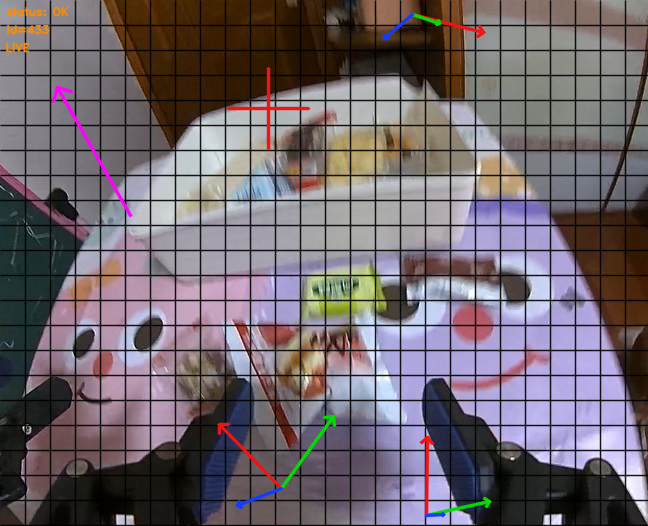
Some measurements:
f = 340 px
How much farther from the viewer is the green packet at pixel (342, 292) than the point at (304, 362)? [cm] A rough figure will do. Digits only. 8
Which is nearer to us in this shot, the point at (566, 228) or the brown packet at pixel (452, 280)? brown packet at pixel (452, 280)
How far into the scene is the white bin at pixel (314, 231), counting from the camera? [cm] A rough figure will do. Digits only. 27
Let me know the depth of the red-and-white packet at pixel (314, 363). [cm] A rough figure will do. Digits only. 19
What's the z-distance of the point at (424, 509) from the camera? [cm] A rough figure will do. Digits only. 16
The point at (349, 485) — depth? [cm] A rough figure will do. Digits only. 18
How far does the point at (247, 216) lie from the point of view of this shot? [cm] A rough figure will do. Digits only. 26
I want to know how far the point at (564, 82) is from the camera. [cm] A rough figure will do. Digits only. 73
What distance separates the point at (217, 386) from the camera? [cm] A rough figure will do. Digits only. 22
